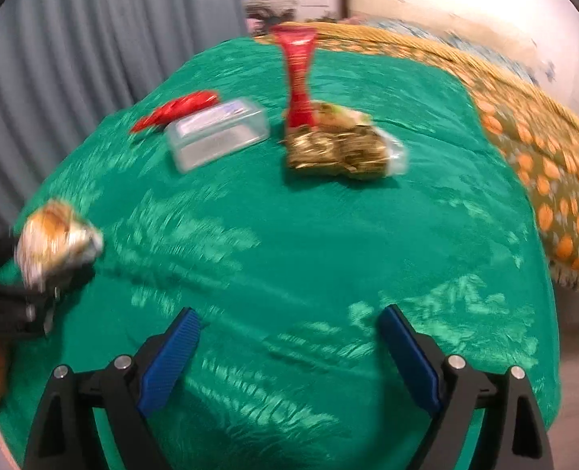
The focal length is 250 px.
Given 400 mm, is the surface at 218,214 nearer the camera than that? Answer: Yes
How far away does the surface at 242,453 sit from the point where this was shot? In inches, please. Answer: 3.0
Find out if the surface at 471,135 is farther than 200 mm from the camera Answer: Yes
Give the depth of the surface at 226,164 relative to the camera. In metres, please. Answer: 0.211
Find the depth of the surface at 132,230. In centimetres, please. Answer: 16.9
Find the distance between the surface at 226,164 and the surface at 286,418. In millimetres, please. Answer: 198
